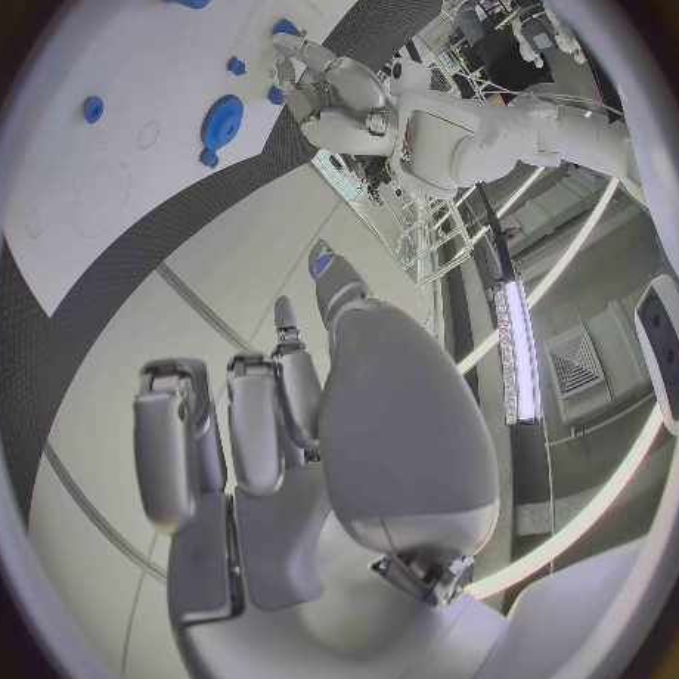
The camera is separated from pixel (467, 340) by 2221 mm.
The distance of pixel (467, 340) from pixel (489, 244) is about 1250 mm.
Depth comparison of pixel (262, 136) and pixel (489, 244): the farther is pixel (489, 244).
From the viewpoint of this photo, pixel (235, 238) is 919 mm away.
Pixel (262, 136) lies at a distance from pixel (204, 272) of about 813 mm.
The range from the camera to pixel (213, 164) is 180 mm.
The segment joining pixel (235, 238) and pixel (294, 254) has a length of 341 mm.
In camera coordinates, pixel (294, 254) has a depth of 1097 mm.
